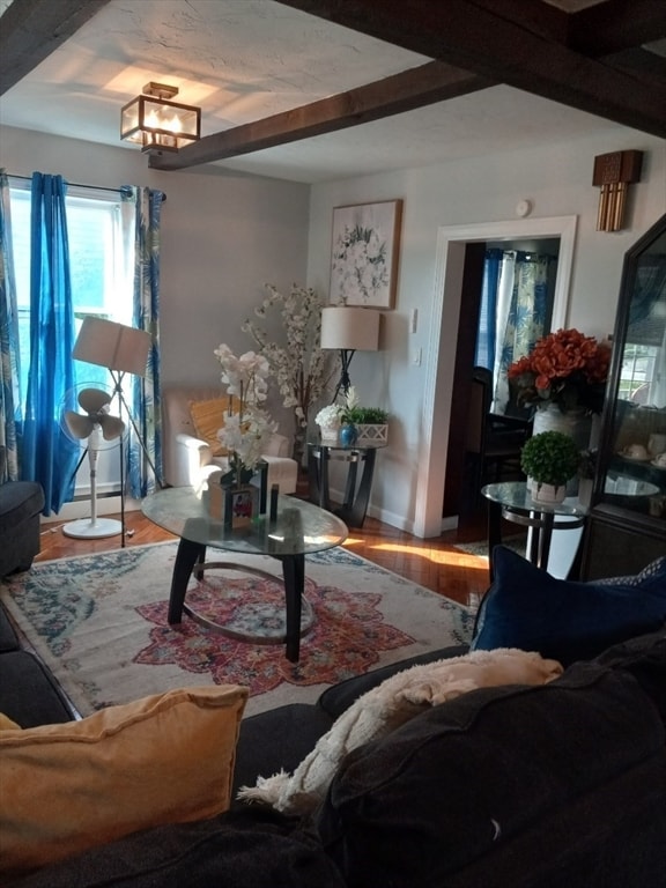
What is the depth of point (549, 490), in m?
3.229
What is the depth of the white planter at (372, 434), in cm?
468.0
